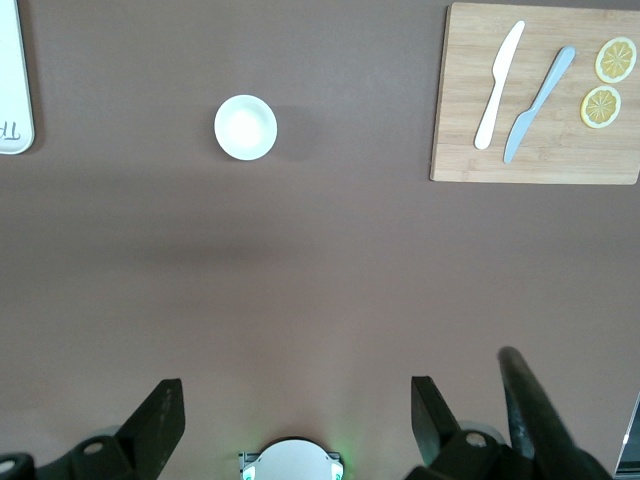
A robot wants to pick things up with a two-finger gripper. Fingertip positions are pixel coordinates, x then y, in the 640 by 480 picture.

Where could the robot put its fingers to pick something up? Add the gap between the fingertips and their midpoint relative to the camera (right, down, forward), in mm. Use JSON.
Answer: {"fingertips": [[244, 93], [254, 161]], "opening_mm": 90, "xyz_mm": [-100, -156, 532]}

